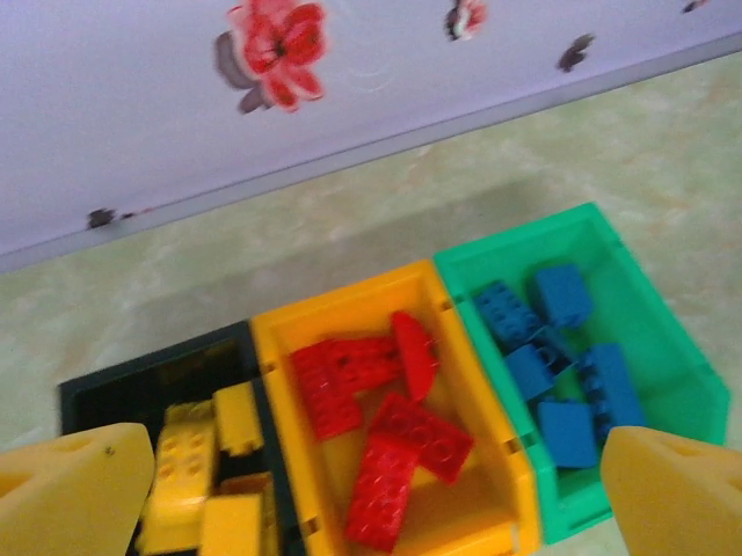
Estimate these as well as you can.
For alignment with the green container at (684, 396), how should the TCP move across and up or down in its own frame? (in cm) 18.6 cm to the right; 12.3 cm down.
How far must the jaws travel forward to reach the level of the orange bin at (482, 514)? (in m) 0.108 m.
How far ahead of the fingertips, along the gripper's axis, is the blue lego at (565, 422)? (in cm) 14.1 cm.
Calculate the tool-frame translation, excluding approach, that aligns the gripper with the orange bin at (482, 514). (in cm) 6.7 cm to the right; 19.7 cm down.
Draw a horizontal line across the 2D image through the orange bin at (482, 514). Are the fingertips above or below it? Above.
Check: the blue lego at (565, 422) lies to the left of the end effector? No.
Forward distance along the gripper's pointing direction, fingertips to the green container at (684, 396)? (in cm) 13.8 cm.
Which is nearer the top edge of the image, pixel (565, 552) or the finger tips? The finger tips.
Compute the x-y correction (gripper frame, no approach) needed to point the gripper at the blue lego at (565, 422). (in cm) 12.0 cm to the right; 14.9 cm down.
